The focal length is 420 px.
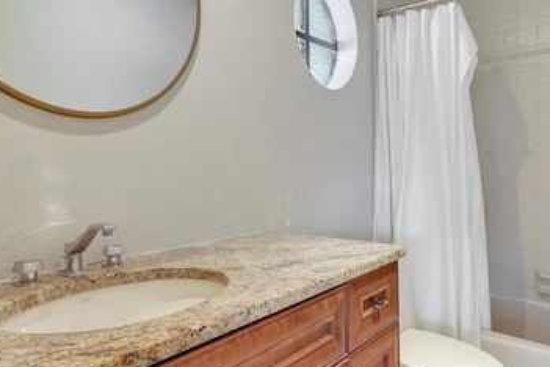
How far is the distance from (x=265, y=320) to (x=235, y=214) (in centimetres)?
70

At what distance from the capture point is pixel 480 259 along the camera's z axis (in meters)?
2.05

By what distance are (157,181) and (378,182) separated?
128cm

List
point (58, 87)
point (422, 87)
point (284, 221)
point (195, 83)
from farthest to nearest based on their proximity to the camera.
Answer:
1. point (422, 87)
2. point (284, 221)
3. point (195, 83)
4. point (58, 87)

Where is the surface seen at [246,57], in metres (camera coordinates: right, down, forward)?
(-0.10, -0.47, 1.53)

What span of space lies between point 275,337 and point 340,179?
124 centimetres

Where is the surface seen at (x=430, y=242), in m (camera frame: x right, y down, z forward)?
(0.75, 0.28, 2.03)

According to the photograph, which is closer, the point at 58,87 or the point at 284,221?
the point at 58,87

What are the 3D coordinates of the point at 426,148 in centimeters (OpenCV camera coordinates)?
(74, -17, 202)

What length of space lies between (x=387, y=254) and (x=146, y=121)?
0.80 meters

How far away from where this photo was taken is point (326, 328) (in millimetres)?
1011

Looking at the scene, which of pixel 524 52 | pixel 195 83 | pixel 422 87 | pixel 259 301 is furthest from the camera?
pixel 524 52

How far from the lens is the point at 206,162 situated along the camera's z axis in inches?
55.6

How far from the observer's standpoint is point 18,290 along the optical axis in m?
0.93

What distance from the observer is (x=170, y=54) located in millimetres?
1279

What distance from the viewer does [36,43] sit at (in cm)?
103

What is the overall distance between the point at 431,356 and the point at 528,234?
55.8 inches

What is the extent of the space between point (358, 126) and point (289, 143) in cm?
56

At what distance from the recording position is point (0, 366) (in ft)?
1.88

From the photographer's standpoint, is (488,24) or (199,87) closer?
(199,87)

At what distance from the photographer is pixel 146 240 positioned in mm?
1259

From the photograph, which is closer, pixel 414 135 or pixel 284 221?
pixel 284 221

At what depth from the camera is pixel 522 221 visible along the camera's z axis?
8.67 feet
